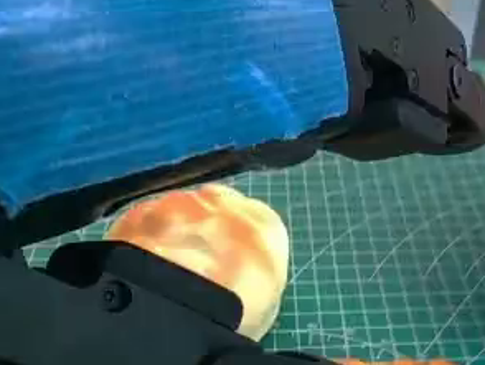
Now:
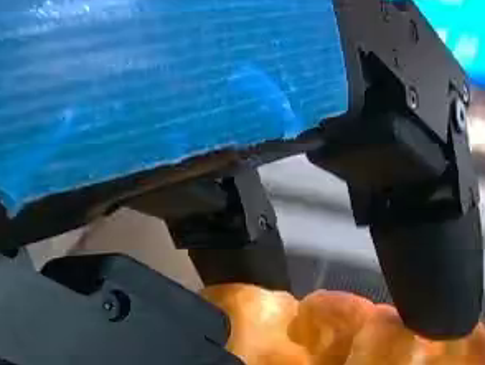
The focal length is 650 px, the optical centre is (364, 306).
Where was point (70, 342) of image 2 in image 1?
on the gripper
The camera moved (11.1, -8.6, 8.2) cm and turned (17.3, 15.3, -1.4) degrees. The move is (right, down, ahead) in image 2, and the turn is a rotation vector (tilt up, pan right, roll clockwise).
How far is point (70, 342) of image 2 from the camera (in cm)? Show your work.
Same point in image 1: it moves with the camera, so can't triangulate
Depth ≈ 7.7 cm
